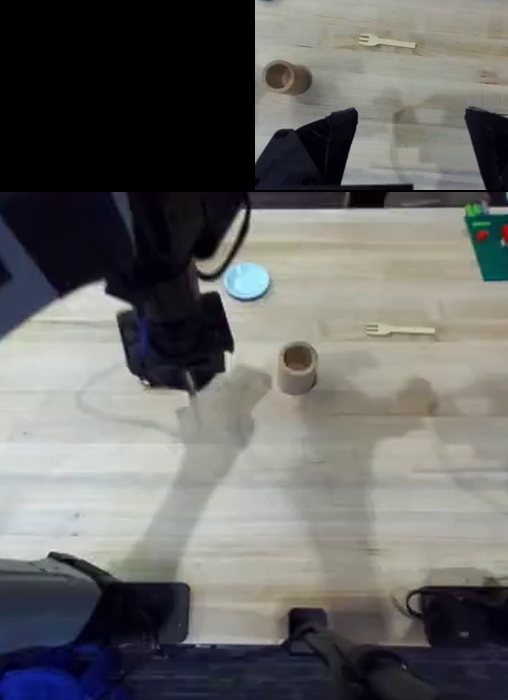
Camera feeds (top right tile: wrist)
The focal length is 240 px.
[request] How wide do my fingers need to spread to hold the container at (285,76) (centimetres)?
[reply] 5.5 centimetres.
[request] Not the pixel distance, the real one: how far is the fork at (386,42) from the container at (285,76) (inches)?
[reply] 7.9 inches.
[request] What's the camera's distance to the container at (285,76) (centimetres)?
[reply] 44.4 centimetres.
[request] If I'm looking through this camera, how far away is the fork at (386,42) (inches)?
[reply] 18.6 inches.
